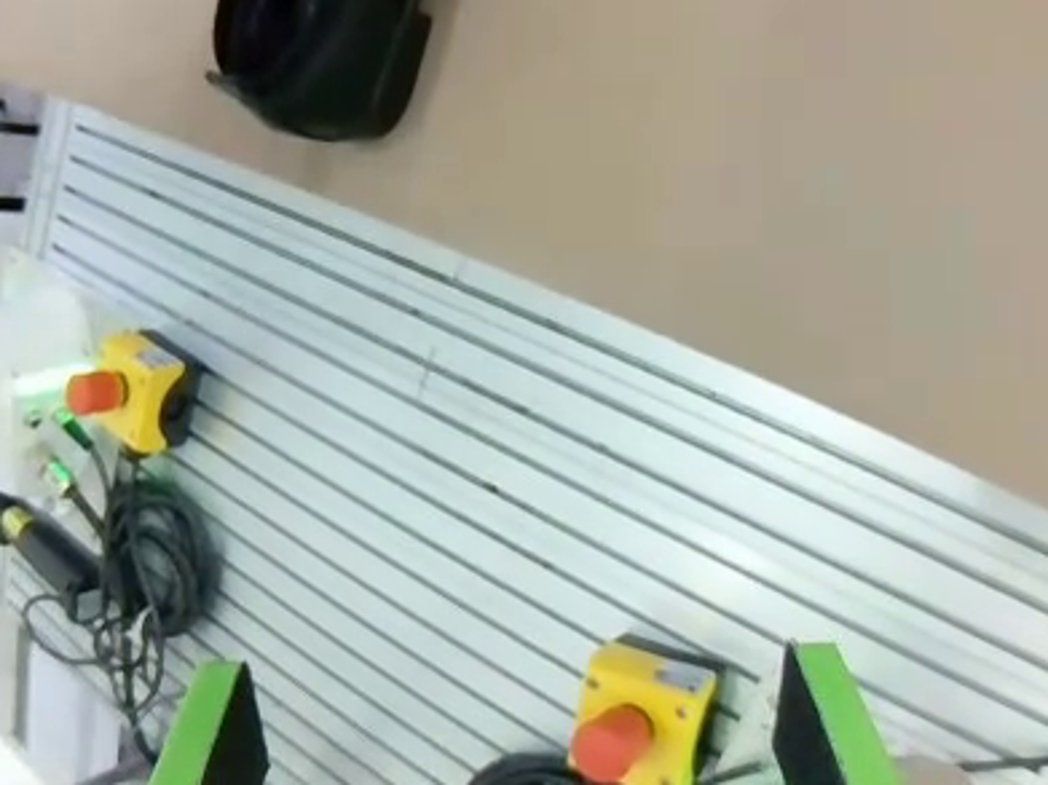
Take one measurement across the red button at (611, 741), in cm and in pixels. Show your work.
True size ≈ 4.9 cm
Opposite edges: (580, 773), (641, 712)
Size in the image = √((641 − 580)² + (773 − 712)²) = 86 px
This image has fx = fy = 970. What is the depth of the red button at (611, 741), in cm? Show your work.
Depth = focal length × true size ÷ size in the image = 970 × 4.9 ÷ 86 = 55.3 cm
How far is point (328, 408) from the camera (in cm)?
72.6
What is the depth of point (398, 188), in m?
0.500
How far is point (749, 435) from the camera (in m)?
0.559
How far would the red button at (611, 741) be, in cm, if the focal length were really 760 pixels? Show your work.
Depth = focal length × true size ÷ size in the image = 760 × 4.9 ÷ 86 = 43.3 cm
